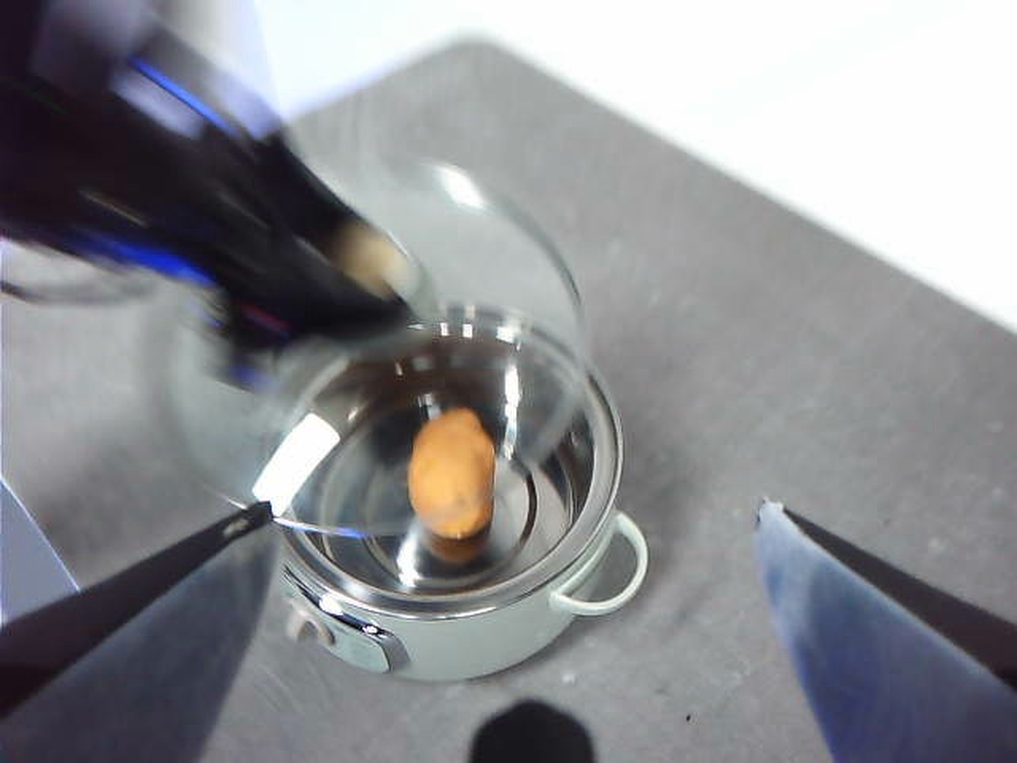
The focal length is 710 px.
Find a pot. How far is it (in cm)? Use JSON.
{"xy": [479, 636], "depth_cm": 42.9}
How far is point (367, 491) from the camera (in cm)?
55.7
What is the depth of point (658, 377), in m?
0.680
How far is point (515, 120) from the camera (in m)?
0.915
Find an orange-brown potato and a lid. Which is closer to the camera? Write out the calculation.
Orange-brown potato: pixel (453, 472), depth ≈ 49.1 cm
Lid: pixel (479, 269), depth ≈ 75.9 cm
Compare the depths: 49.1 < 75.9
Closer to the camera: orange-brown potato
